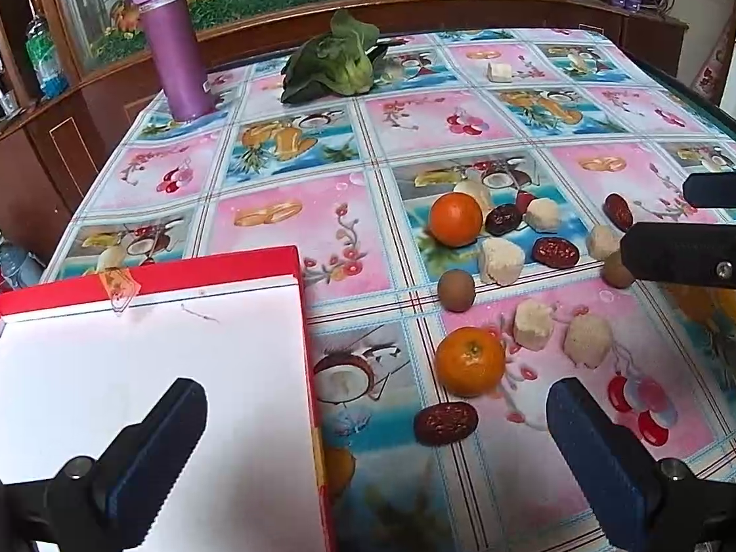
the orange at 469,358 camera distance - 168 mm
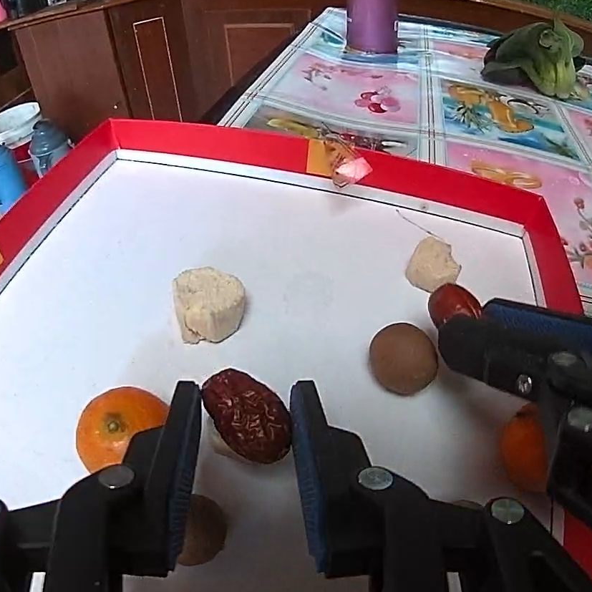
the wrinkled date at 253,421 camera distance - 114 mm
